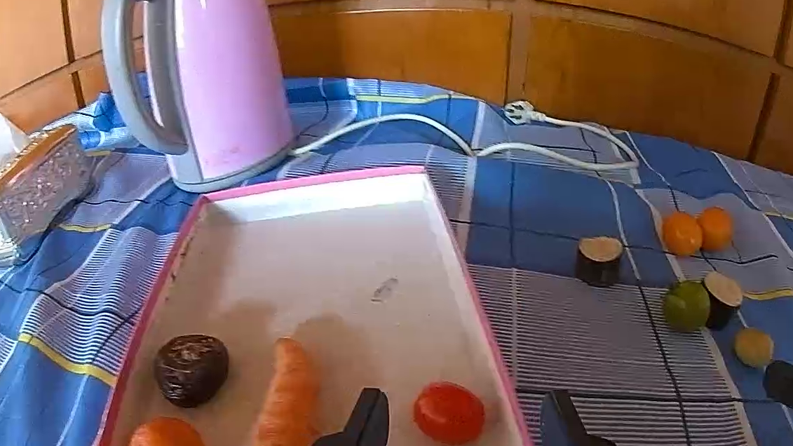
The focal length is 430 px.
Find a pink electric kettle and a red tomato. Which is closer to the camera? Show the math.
Pink electric kettle: pixel (214, 57), depth ~ 29.4 cm
Red tomato: pixel (449, 413), depth ~ 17.3 cm
Compare the depths: 17.3 < 29.4
Closer: red tomato
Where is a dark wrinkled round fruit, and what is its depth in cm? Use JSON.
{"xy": [191, 369], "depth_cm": 18.0}
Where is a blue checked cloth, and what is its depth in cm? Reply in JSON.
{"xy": [607, 359], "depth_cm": 23.4}
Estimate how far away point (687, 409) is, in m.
0.21
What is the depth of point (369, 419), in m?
0.11
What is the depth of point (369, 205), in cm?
33.1
